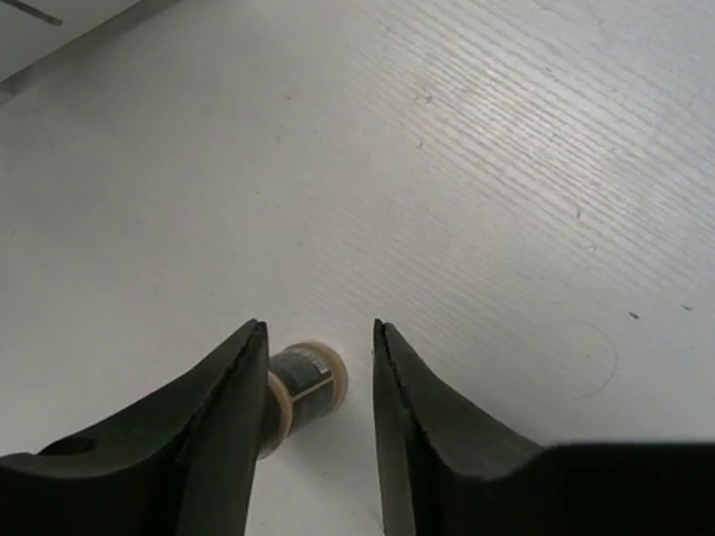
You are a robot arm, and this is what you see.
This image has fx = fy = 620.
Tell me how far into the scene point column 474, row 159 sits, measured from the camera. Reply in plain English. Along the camera's viewing axis, point column 474, row 159 is 11.7 inches out.
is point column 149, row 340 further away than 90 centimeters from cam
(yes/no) No.
